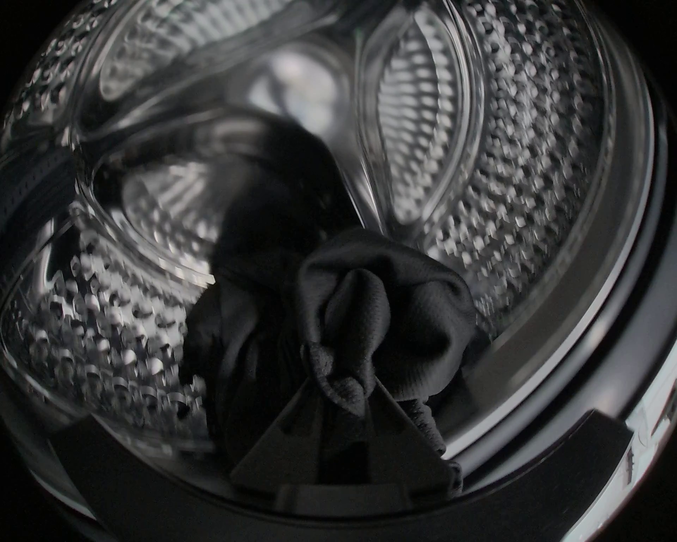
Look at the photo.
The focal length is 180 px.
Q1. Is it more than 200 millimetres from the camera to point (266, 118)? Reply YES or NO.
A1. NO

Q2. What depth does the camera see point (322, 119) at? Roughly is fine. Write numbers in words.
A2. one hundred thirty-one millimetres

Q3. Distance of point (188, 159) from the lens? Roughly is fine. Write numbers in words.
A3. one hundred twenty millimetres

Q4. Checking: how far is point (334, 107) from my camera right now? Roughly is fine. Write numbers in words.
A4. one hundred twenty-six millimetres

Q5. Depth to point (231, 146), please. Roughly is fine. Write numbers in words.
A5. one hundred twenty-nine millimetres

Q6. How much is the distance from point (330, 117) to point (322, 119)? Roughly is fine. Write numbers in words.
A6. eight millimetres

